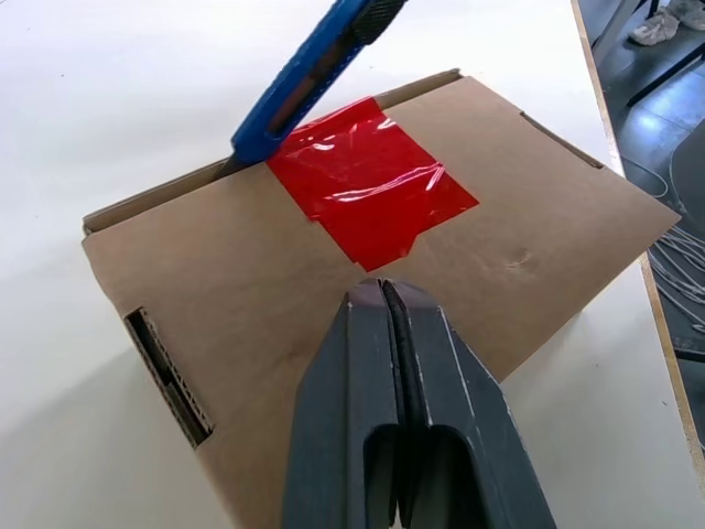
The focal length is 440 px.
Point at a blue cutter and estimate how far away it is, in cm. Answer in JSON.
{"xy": [354, 22], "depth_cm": 10.9}
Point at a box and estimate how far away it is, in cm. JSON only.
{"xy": [224, 283], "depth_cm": 10.9}
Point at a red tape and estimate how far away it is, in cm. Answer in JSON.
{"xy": [358, 176], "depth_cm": 13.1}
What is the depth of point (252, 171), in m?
0.127
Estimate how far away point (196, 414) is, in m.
0.088
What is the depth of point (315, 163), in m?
0.132
